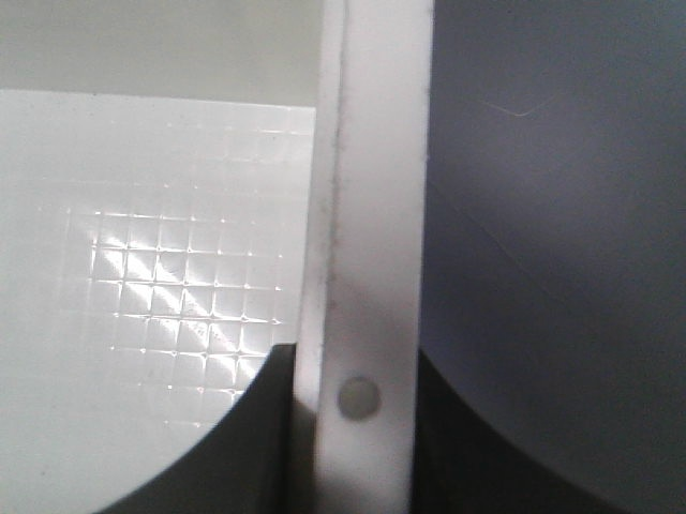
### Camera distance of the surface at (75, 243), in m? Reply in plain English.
Measured from the camera, the surface at (75, 243) is 0.431 m away.

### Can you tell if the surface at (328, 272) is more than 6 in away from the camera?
no

